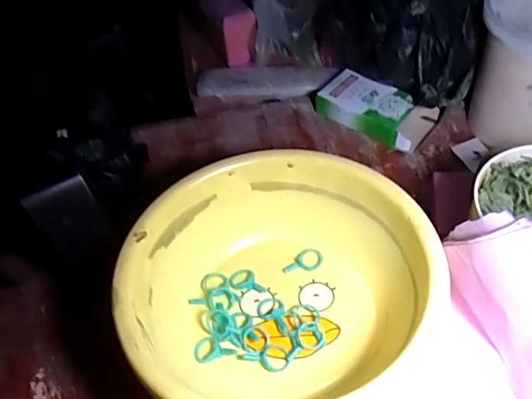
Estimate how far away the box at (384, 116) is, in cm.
53.2
